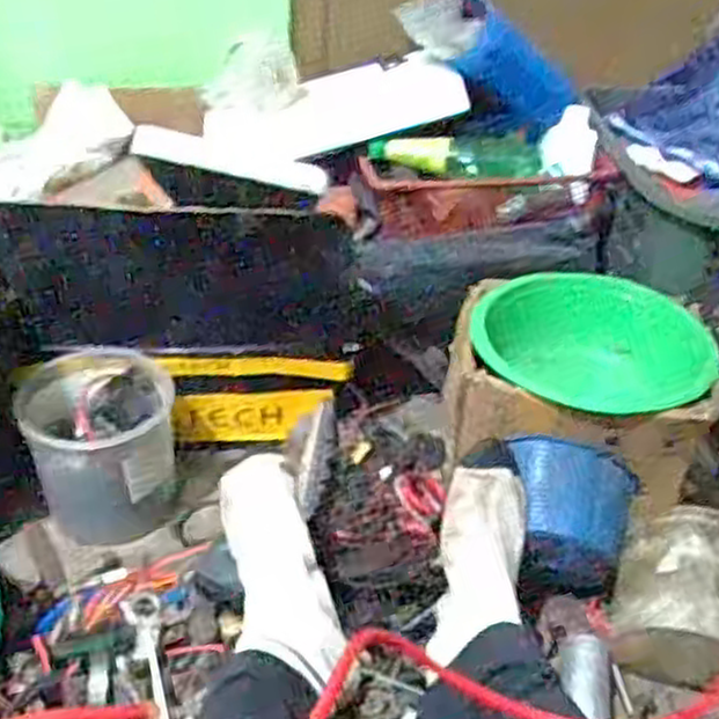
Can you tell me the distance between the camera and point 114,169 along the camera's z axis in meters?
1.134

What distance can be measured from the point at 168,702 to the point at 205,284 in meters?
0.481

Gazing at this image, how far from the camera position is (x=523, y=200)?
118.9 cm

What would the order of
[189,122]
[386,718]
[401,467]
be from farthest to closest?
1. [189,122]
2. [401,467]
3. [386,718]

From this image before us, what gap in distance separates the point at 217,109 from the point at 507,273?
17.86 inches

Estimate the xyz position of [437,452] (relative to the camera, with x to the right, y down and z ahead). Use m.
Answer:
(0.101, 0.120, 1.143)

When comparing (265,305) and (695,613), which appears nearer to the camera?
(695,613)

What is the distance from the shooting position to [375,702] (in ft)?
2.677

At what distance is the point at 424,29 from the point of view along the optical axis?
45.06 inches

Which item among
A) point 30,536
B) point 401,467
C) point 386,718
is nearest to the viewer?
point 386,718

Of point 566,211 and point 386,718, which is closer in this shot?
point 386,718

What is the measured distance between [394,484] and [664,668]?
1.196 ft

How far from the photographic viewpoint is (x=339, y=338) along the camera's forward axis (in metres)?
1.113

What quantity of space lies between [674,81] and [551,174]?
0.339 meters

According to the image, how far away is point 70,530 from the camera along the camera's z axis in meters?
1.001

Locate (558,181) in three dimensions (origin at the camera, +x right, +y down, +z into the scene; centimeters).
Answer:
(26.4, -23.6, 118.5)

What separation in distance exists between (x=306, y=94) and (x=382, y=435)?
0.467 m

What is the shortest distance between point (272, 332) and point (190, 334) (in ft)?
0.324

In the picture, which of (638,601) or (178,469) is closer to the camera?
(638,601)

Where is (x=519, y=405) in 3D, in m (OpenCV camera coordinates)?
(0.174, 0.051, 0.963)

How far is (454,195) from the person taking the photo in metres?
1.182

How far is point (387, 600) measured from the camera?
3.048ft

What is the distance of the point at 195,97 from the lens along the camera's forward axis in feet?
3.993
